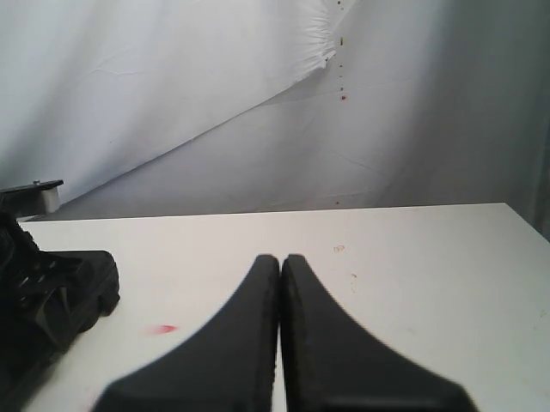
depth from camera for the spot at pixel x=51, y=217
Use centimeters. Round it.

It's roughly 107 cm from the lens.

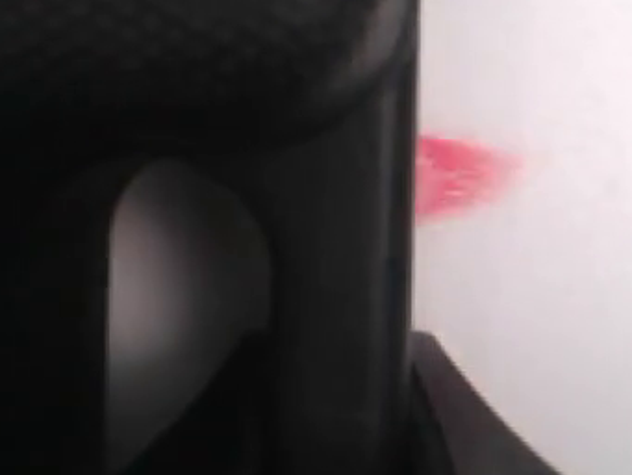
depth from camera for the spot at pixel x=73, y=145
Use centimeters. Round it.

It's roughly 8 cm from the lens.

